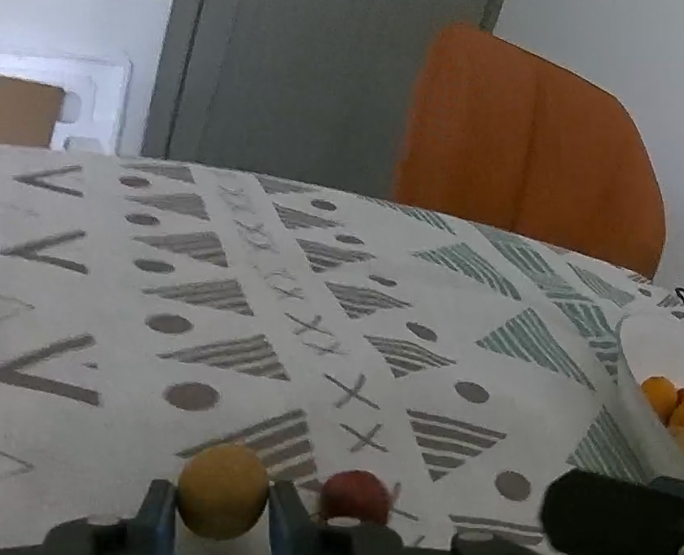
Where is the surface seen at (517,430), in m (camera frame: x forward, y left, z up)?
(0.264, -0.082, -0.067)

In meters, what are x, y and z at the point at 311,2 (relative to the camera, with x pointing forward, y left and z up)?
(1.512, 0.054, 0.740)

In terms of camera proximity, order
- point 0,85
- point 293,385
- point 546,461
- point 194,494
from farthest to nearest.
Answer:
point 0,85, point 546,461, point 293,385, point 194,494

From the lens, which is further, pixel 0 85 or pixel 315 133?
pixel 315 133

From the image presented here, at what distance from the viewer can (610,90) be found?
128.4 cm

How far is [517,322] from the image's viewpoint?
361mm

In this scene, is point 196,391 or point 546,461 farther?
point 546,461

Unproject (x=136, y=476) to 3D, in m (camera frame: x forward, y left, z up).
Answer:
(0.171, 0.062, -0.061)

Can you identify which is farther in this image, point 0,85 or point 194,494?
point 0,85

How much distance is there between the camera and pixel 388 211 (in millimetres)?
448

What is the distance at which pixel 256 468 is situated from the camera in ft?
0.474

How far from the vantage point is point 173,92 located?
1527mm

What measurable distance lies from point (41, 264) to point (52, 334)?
5.3 cm

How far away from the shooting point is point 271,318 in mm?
272

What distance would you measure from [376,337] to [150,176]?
0.606 feet

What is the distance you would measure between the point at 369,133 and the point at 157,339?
5.298ft

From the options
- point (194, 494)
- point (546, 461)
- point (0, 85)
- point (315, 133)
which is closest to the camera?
point (194, 494)

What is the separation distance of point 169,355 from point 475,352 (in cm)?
16.3

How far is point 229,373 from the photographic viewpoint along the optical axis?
8.88 inches

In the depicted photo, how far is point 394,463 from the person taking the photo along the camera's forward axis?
22.2cm

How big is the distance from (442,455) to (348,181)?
64.49 inches

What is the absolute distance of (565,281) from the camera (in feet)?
1.532

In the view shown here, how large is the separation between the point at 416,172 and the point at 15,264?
1.604 feet
